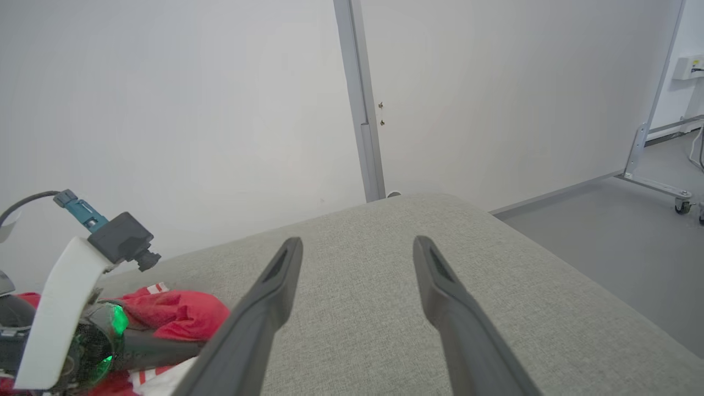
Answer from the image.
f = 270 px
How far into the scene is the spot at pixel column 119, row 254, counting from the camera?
Roughly 20.3 centimetres.
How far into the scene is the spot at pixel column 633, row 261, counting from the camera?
Roughly 68.7 centimetres.
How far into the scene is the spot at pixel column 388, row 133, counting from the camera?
Roughly 65.4 centimetres.
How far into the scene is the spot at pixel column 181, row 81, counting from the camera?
Roughly 44.8 centimetres.
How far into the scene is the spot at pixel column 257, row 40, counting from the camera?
Roughly 45.9 centimetres.
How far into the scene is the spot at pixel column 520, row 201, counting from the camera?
Roughly 85.2 centimetres.
